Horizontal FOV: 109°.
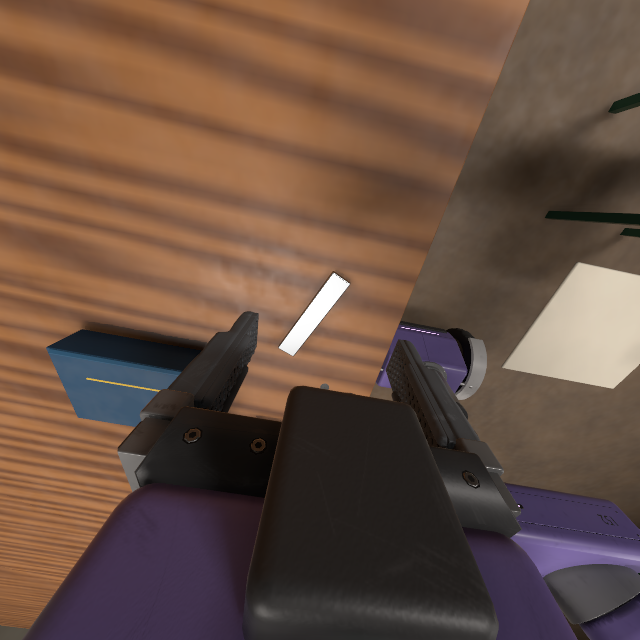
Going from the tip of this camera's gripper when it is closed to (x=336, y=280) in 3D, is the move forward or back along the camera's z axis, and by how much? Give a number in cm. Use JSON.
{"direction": "forward", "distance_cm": 12.3}

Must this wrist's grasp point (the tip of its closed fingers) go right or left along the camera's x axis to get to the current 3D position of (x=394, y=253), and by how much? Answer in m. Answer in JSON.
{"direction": "right", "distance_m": 0.085}

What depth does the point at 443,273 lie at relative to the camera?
1122mm

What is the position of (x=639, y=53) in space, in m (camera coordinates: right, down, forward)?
(1.072, -0.894, 0.755)

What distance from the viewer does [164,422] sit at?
0.238 feet

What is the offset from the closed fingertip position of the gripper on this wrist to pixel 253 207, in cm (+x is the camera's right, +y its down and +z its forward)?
(-7.9, -14.3, 9.6)

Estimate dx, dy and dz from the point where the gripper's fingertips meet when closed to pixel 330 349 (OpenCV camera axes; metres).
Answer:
(0.012, 0.028, 0.180)

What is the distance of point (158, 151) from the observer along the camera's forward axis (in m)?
0.234

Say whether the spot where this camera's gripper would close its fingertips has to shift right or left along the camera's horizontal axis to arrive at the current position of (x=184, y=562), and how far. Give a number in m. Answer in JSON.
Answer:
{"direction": "left", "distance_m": 0.028}

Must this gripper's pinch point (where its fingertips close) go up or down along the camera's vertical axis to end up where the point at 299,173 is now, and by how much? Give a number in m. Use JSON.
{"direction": "up", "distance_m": 0.170}

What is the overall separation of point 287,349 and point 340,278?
13.1 centimetres

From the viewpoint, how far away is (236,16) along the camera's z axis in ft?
0.617

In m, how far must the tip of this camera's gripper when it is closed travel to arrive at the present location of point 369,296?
0.159

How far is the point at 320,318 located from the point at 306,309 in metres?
0.023

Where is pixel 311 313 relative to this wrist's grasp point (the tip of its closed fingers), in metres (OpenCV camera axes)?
(-0.015, -0.025, 0.145)

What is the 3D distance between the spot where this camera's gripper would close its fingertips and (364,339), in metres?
0.180

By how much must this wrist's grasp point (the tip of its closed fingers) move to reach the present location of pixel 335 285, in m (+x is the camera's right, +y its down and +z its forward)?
(0.016, -0.059, 0.126)

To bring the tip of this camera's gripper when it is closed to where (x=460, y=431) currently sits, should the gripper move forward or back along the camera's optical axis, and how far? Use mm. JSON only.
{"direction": "back", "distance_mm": 67}

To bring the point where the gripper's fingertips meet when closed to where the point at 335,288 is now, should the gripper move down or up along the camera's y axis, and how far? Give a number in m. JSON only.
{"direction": "up", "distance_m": 0.056}

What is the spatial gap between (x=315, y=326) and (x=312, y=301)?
1.47 inches
